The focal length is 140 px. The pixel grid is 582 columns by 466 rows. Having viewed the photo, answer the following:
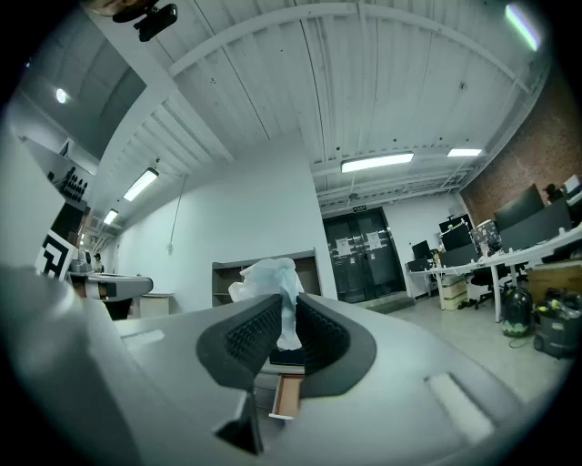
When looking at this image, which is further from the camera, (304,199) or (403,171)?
(403,171)

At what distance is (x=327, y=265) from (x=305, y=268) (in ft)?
0.548

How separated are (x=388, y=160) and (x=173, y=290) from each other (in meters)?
3.246

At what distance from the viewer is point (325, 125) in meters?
1.511

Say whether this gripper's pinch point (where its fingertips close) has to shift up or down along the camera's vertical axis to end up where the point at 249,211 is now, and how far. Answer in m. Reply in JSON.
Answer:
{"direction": "up", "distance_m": 0.225}

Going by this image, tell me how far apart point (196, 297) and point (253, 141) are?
77.89 inches

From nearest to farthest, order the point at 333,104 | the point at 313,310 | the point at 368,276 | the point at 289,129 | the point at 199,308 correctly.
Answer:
the point at 313,310 < the point at 199,308 < the point at 333,104 < the point at 289,129 < the point at 368,276

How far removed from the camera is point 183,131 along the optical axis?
1.256 m

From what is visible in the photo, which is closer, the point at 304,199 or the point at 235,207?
the point at 304,199

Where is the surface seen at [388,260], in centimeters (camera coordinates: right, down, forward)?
(248.3, 79.5, 302.2)

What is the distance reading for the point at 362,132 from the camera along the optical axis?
1.601 meters

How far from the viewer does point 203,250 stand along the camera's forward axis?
50.58 inches

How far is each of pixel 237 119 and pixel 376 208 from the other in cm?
382.4

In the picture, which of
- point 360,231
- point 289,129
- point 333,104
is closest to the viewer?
point 333,104

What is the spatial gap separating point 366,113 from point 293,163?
1.258 m

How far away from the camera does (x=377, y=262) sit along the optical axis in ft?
10.187

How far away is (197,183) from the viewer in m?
1.717

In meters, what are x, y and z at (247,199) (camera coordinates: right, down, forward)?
(-0.437, -0.301, 1.336)

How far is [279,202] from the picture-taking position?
1226mm

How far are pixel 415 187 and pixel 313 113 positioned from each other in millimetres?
3399

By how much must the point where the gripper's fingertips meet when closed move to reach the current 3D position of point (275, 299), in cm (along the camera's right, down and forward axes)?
(-0.5, 0.1, -0.7)

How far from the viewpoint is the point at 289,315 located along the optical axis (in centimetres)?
10.5

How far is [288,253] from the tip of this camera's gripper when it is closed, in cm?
95.6

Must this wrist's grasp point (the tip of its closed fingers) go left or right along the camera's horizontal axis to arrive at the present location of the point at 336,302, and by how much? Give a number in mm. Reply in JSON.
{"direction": "right", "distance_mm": 39}

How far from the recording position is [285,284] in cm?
10.8

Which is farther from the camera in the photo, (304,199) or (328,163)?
(328,163)

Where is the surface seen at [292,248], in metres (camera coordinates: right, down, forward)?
(0.010, 0.151, 1.057)
